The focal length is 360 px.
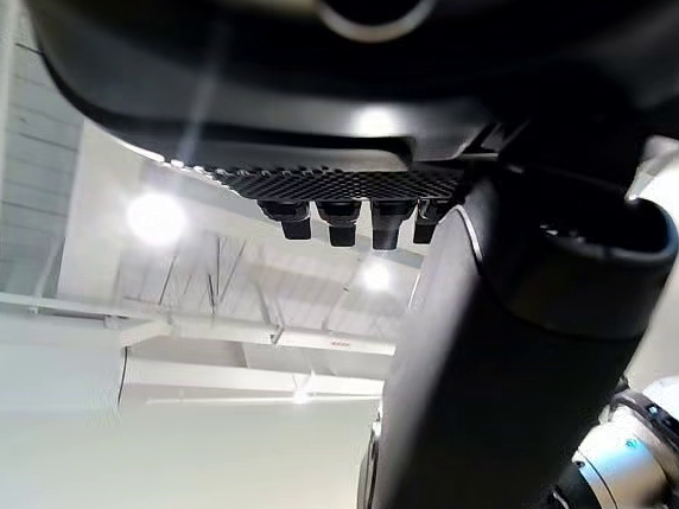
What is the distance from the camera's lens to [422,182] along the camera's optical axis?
75 mm

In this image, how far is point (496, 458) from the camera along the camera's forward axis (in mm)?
64

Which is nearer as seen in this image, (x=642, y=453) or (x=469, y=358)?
(x=469, y=358)

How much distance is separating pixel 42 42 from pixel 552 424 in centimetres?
10.0

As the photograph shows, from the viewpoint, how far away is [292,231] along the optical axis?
0.477 ft

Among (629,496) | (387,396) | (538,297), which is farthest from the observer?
(629,496)

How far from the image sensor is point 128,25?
4.9cm

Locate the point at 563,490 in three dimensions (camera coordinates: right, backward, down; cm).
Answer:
(12.2, -17.8, 12.8)

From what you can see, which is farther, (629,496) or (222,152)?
(629,496)

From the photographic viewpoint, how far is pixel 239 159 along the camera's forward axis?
6.6 cm

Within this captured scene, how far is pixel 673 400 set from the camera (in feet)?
0.615

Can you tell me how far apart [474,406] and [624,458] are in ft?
0.640

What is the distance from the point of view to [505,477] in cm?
6.5

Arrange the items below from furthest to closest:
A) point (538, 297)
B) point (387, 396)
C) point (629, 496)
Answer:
point (629, 496) > point (387, 396) > point (538, 297)

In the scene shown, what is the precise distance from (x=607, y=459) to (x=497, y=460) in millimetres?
180

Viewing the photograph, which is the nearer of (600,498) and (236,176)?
(236,176)

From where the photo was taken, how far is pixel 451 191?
74mm

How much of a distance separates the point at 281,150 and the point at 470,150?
3.2cm

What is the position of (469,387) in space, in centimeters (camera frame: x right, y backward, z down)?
(2.3, -6.0, 2.4)

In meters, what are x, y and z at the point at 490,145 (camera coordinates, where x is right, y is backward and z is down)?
(0.025, -0.058, -0.018)

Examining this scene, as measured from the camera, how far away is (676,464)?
0.167 meters

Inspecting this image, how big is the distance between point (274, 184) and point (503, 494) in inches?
3.27
